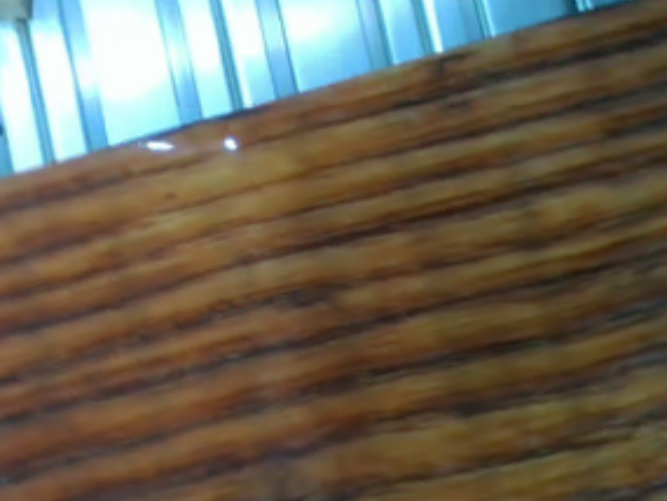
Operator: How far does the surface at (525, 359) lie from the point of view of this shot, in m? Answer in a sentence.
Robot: It's 0.425 m away.
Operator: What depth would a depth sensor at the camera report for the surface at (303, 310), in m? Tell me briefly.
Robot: Roughly 0.417 m.
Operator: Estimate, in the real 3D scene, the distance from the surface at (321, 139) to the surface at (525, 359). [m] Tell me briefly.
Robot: 0.117 m or so.
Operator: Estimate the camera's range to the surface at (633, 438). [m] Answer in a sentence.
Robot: Its depth is about 0.424 m.
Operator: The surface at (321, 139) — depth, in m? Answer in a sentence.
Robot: The surface at (321, 139) sits about 0.426 m away.
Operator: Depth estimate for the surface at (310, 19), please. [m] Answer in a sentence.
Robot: The depth is 0.433 m.
